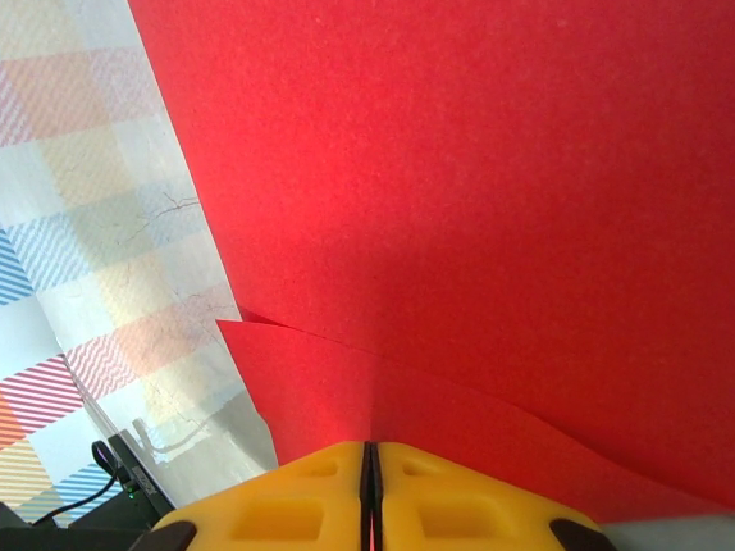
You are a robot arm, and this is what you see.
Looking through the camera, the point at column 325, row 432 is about 10.8 centimeters away.
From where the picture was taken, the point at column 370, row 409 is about 9.2 centimeters away.
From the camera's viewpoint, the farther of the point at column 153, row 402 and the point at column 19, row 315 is the point at column 19, row 315.
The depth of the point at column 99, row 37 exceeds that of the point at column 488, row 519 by 5.4 centimeters.
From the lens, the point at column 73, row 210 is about 22.8 centimeters away.
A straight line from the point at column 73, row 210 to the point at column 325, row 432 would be 18.4 centimeters long.
